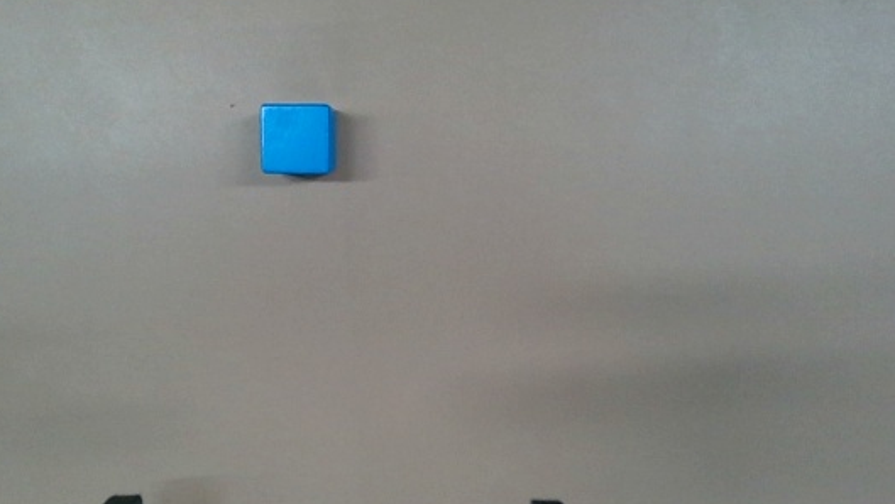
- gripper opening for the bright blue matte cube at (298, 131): 52 mm.
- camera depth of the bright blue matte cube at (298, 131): 465 mm.
